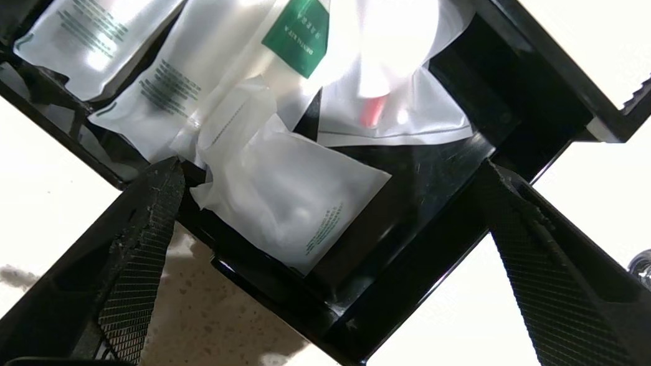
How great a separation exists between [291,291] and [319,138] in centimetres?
7.3

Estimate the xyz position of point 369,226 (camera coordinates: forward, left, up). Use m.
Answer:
(0.210, -0.022, -0.022)

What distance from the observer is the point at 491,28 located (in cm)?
16.5

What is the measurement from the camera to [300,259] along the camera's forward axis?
18.2 centimetres

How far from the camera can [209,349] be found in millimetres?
211

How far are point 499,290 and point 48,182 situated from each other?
0.814ft

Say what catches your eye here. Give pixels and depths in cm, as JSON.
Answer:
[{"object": "plain sachet", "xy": [285, 201], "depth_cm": 17.6}, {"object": "green label", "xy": [298, 30], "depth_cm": 17.5}]

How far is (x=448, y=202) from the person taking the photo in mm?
210

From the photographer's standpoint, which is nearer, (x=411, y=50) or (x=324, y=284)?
(x=411, y=50)

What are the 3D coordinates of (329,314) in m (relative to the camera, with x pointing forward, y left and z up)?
(0.205, -0.001, -0.067)

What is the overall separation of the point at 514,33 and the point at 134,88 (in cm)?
15.2

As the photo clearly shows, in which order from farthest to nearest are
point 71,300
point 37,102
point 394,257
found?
point 394,257
point 37,102
point 71,300

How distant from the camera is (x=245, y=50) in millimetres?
172

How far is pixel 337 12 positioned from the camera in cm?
17.8

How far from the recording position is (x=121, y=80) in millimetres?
175

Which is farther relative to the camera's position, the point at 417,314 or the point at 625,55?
the point at 417,314

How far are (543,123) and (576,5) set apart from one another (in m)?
0.054

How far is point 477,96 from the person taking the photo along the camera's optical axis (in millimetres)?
204
